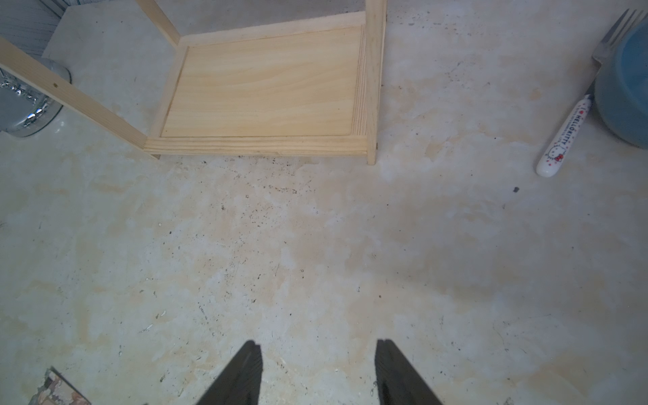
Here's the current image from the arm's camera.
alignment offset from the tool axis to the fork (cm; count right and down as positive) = [21, -4]
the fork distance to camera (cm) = 20
